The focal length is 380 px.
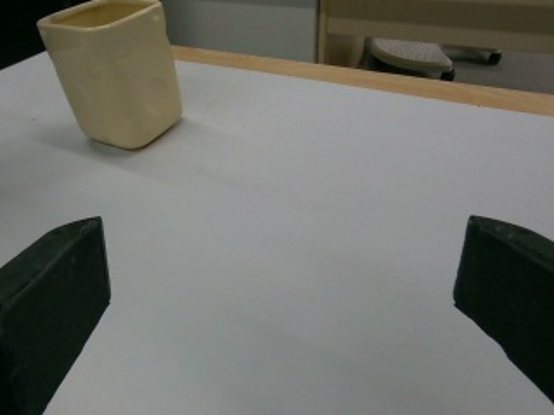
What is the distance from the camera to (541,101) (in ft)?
1.37

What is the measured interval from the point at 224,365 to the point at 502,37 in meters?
1.40

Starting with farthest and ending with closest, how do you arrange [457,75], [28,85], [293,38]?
[457,75], [293,38], [28,85]

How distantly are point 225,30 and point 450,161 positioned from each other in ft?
4.75

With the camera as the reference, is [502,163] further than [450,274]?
Yes

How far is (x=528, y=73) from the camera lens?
5.931 ft

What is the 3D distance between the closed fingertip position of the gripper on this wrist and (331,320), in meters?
0.11

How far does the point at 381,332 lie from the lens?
0.20 meters

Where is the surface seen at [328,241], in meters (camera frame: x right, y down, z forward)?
(0.032, 0.022, 0.246)

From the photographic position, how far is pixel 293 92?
41.5 cm

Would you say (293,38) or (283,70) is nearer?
(283,70)

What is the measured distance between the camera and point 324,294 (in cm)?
21.6

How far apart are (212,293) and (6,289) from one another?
16.4 cm

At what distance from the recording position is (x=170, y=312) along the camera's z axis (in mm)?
208

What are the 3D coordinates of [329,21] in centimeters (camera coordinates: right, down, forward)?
(19.5, -69.6, 142.1)

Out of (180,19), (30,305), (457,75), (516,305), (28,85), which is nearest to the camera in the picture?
(30,305)

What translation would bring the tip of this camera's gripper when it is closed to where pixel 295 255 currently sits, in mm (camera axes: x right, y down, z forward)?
(11, 24, 126)

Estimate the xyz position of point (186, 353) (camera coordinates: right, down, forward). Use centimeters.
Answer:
(-4.7, 7.5, 19.0)

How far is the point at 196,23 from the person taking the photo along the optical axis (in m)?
1.55

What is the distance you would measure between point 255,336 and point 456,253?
132mm

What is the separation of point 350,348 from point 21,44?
1.18m

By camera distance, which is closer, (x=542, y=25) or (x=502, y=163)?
(x=502, y=163)

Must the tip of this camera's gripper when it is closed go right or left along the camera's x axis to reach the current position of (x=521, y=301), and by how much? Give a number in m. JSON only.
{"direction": "right", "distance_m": 0.050}

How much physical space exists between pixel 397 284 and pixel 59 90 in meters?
0.45

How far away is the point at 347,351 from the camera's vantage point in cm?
19.0

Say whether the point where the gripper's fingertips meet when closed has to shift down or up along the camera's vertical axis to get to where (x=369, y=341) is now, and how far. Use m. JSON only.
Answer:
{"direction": "down", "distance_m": 0.062}

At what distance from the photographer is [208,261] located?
236 mm
